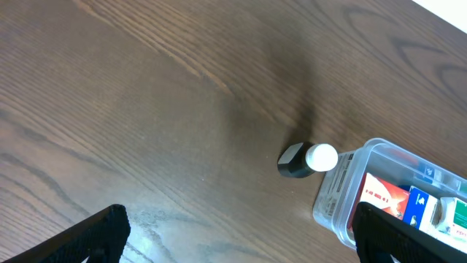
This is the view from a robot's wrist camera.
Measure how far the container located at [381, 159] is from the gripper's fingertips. Estimated at 300 millimeters.
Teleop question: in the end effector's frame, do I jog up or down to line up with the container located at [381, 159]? Move the gripper down.
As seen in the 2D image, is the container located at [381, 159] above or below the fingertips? In the 2D image, the container located at [381, 159] is above the fingertips.
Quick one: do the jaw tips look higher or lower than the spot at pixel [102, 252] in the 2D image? In the 2D image, the jaw tips appear higher than the spot at pixel [102, 252].
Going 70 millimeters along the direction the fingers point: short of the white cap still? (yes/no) yes
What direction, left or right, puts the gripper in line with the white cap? For the white cap, it's right.
